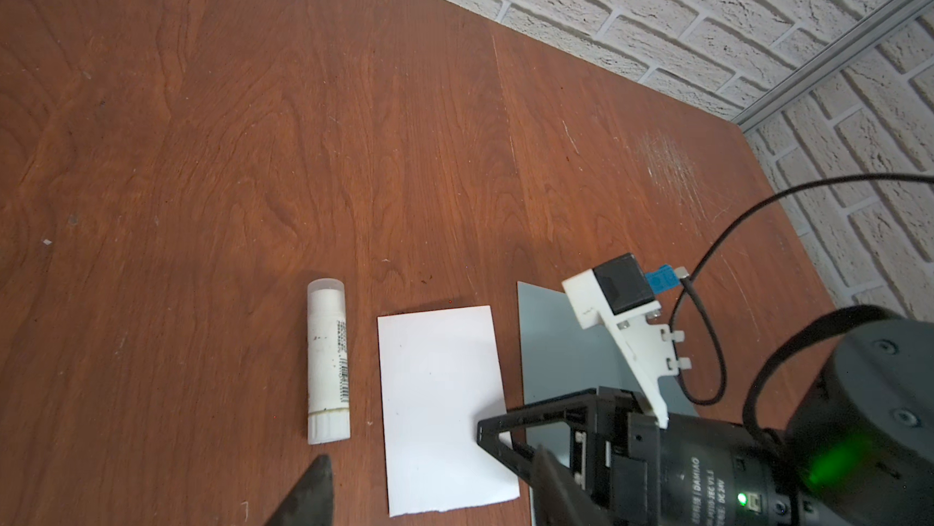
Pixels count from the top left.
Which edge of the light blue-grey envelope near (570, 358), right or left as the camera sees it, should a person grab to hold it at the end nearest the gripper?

left

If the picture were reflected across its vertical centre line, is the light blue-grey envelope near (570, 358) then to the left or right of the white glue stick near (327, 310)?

left

